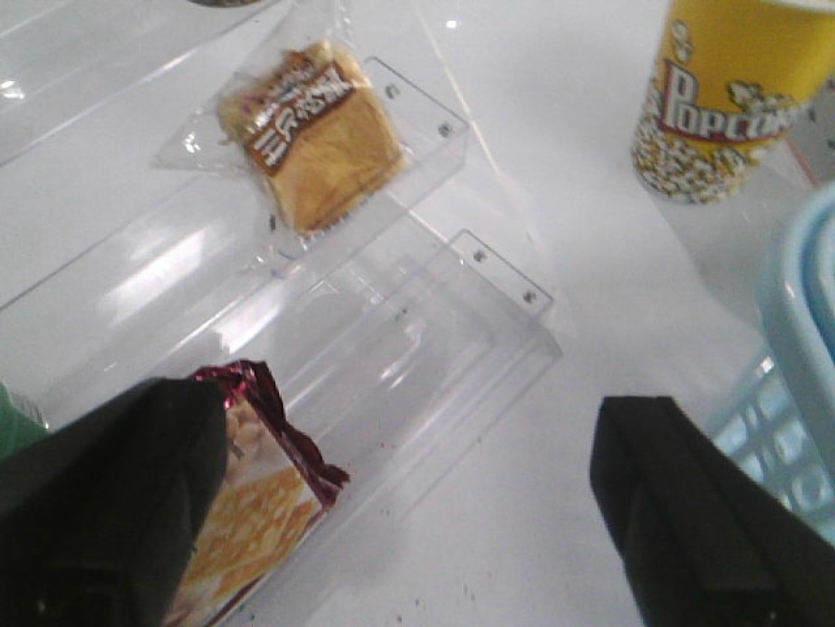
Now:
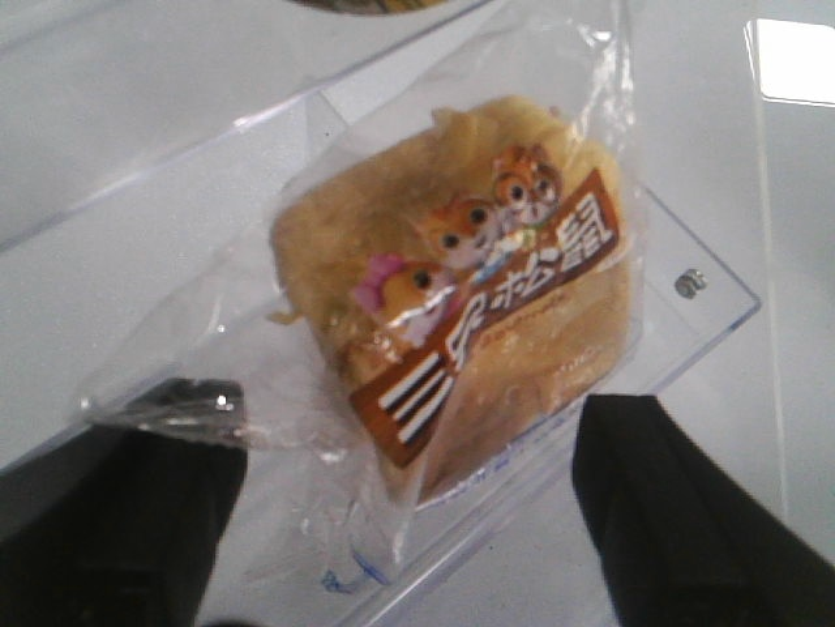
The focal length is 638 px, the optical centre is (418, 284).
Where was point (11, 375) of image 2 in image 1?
[92, 283]
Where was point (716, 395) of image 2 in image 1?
[533, 234]
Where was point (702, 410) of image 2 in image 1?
[524, 244]
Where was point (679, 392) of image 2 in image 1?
[509, 236]
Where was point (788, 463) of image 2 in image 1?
[581, 264]
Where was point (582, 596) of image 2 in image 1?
[452, 350]
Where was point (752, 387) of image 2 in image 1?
[556, 227]
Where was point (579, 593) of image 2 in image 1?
[450, 349]
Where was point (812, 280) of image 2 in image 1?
[596, 160]
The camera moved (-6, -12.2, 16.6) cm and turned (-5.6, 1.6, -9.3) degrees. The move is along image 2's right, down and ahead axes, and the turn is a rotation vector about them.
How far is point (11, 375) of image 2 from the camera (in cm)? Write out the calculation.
In image 1: (92, 283)
Lens distortion: small
With the camera's turn undone = (92, 283) rotated by (5.6, -1.6, 9.3) degrees = (76, 165)
Disparity in y = 165 - 375 = -210 px
Pixels from centre = 165 - 284 = -119 px
Depth = (focal length · move down - pixels from centre · move ahead) / disparity = (638 · (-12.2) - (-119) · 16.6) / (-210) = (-7783.6 - (-1975.4)) / (-210) = -5808.2 / (-210) = 27.7 cm
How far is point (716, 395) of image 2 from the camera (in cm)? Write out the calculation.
In image 1: (533, 234)
Lens distortion: small
With the camera's turn undone = (533, 234) rotated by (5.6, -1.6, 9.3) degrees = (528, 189)
Disparity in y = 189 - 395 = -206 px
Pixels from centre = 189 - 284 = -95 px
Depth = (focal length · move down - pixels from centre · move ahead) / disparity = (638 · (-12.2) - (-95) · 16.6) / (-206) = (-7783.6 - (-1577)) / (-206) = -6206.6 / (-206) = 30.1 cm
